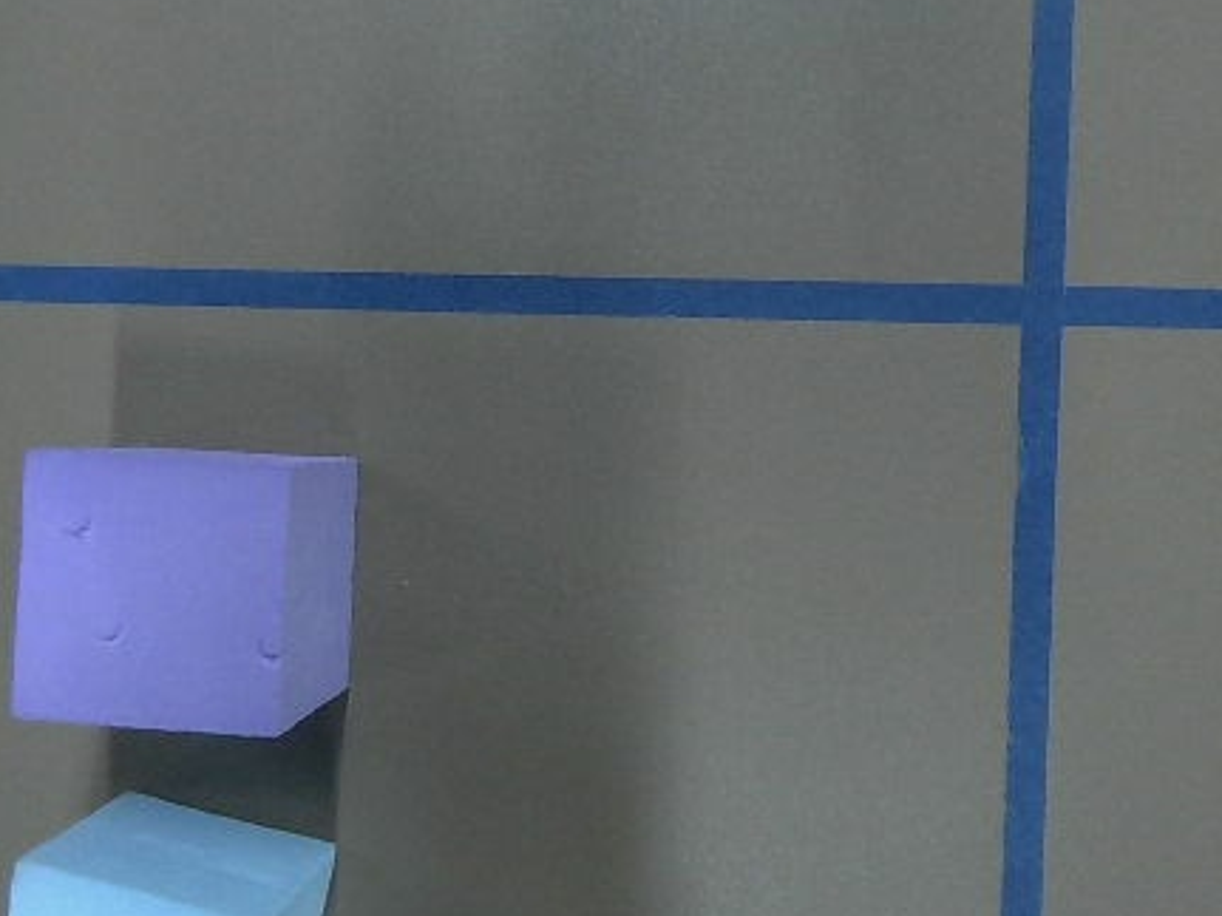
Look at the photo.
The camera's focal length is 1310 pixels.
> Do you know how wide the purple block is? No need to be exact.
~8cm
